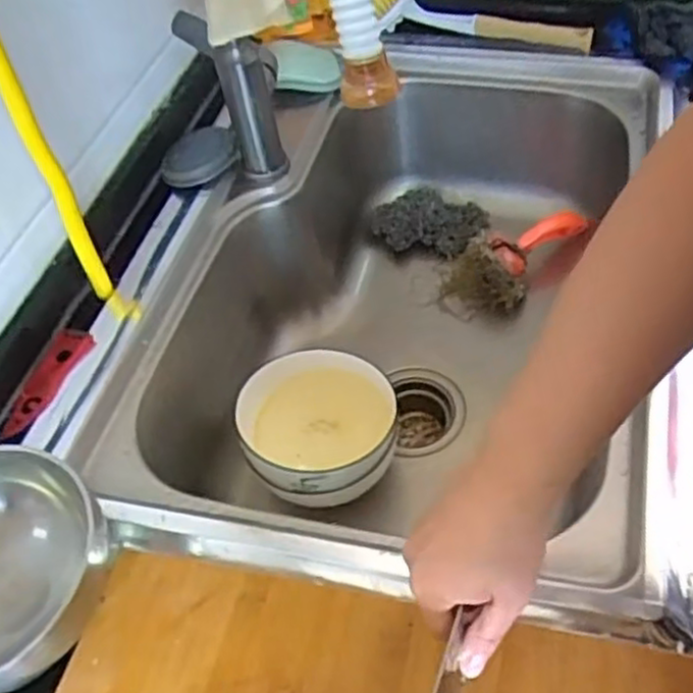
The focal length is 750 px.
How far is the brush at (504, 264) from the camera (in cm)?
88.4
